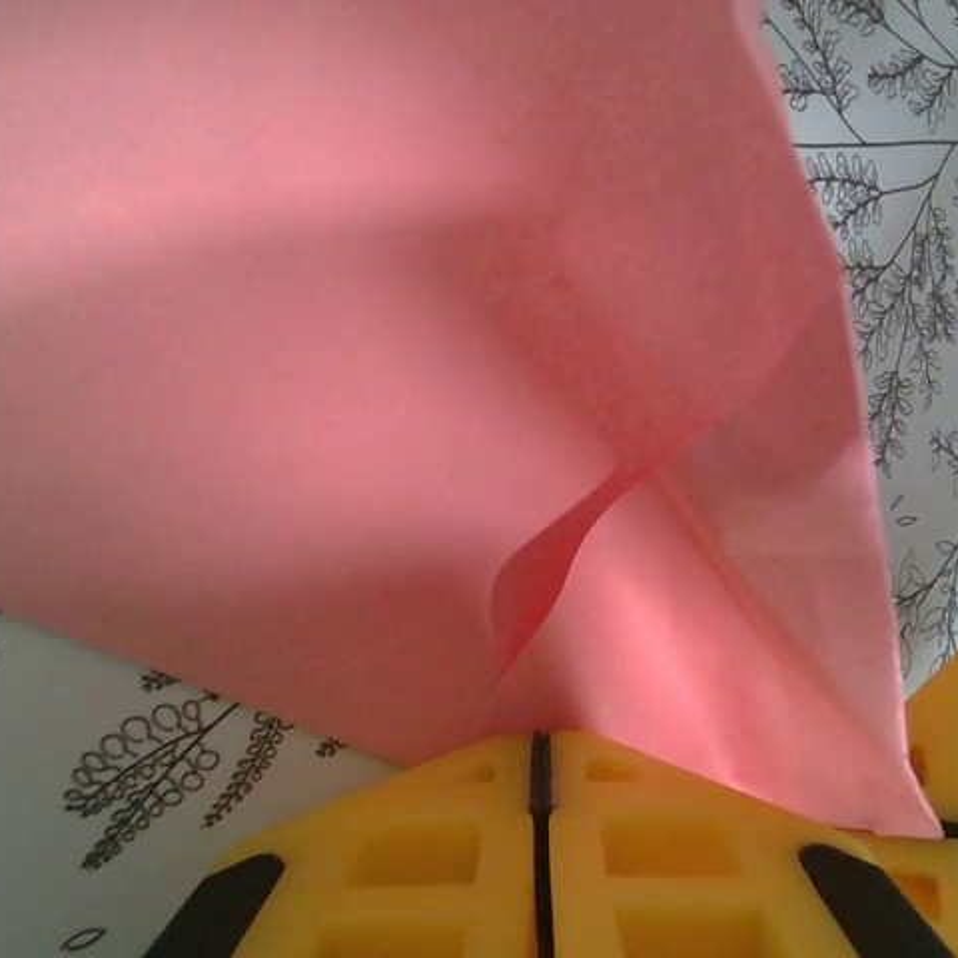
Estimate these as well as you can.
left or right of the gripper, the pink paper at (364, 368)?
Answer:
left
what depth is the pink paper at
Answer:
around 0.083 meters
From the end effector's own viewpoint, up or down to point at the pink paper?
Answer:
up
